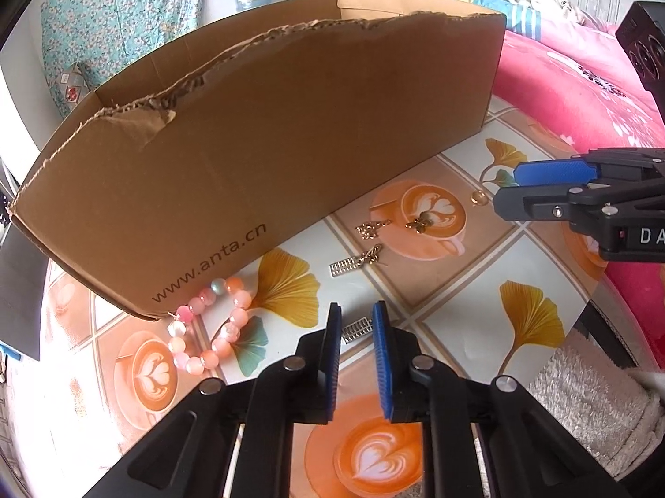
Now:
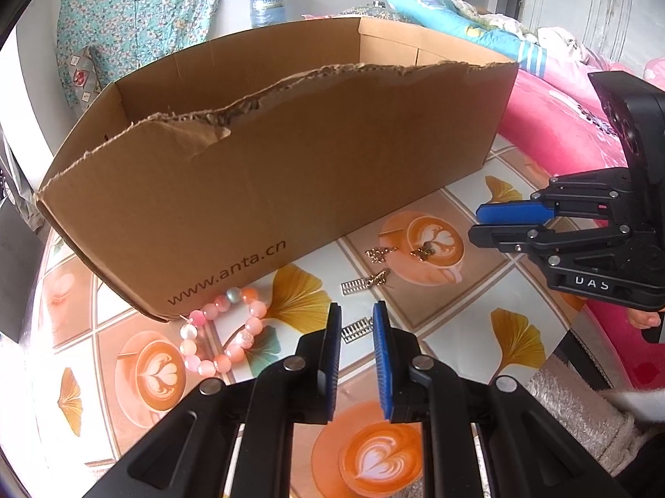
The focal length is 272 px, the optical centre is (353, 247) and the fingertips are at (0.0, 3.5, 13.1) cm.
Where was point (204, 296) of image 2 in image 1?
[188, 290]
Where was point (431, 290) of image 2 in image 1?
[430, 264]
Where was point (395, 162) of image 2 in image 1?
[375, 127]
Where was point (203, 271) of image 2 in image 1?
[182, 264]
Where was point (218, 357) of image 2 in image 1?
[204, 353]
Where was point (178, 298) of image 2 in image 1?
[162, 295]
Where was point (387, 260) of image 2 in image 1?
[380, 234]
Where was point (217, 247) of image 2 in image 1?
[192, 237]
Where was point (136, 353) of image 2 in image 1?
[131, 355]
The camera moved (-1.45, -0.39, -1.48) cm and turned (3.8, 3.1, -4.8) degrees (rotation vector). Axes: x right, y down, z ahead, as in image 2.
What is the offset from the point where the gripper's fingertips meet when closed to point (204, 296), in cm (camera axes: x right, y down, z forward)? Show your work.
In image 1: (188, 290)
Lens distortion: too large to triangulate
Estimated depth ≈ 13.9 cm
Right of the camera ≈ -8.6 cm
Down from the camera ≈ 2.8 cm
Offset = (right, down, depth) - fingertips = (-8.6, 2.8, 13.9) - (0.0, 3.5, 13.1) = (-8.6, -0.7, 0.8) cm
Would closing now pinch that exact spot? no
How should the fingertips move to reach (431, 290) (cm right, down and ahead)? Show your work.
In image 1: (430, 264)
Lens distortion: small
Without the rotation = (430, 264) rotated by (-3.8, -3.1, 4.8) degrees = (412, 288)
Disparity in x = 412 - 431 = -19 px
Pixels from centre = 412 - 353 = 59 px
Depth = (focal length * move right - pixels from centre * move ahead) / disparity = (272 * (-1.45) - 59 * (-1.48)) / (-19) = (-394.4 - (-87.32)) / (-19) = -307.08 / (-19) = 16.2 cm
Right of the camera ≈ 4.8 cm
Down from the camera ≈ 2.7 cm
Offset = (right, down, depth) - fingertips = (4.8, 2.7, 16.2) - (0.0, 3.5, 13.1) = (4.8, -0.8, 3.1) cm
Would closing now pinch that exact spot? no
